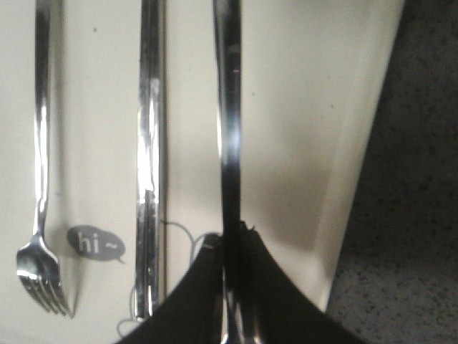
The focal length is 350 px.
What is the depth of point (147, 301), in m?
0.179
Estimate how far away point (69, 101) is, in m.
0.167
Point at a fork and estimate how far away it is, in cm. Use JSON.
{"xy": [41, 142], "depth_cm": 17.4}
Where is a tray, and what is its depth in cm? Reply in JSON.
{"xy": [300, 107], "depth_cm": 14.4}
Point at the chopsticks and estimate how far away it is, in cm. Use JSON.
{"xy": [149, 142], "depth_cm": 16.2}
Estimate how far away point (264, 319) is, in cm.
6.8
